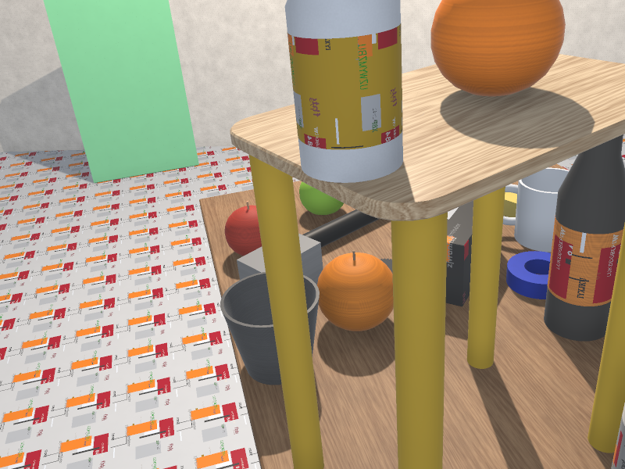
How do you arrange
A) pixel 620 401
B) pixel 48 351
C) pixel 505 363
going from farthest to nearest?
pixel 48 351 → pixel 505 363 → pixel 620 401

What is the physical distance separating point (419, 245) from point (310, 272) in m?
0.439

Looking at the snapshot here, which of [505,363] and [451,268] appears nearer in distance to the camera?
[505,363]

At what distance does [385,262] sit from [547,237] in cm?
19.0

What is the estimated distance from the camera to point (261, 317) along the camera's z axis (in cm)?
60.5

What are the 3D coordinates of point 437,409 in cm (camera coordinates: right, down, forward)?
(6.1, 8.6, 30.3)

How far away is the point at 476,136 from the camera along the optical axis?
0.982 feet

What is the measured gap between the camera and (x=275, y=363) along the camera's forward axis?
0.547m

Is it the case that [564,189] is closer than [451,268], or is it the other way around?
[564,189]

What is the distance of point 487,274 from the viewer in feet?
1.683

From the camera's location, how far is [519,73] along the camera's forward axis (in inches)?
12.68

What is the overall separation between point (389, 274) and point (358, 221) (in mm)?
202

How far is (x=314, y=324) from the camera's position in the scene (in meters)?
0.555

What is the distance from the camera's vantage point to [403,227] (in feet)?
0.837

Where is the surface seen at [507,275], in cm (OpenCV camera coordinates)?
(21.2, 4.5, 67.3)

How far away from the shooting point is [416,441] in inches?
12.22

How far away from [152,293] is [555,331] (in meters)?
1.710

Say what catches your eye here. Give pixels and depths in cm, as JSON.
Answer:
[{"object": "bottle", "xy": [587, 244], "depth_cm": 53.5}]
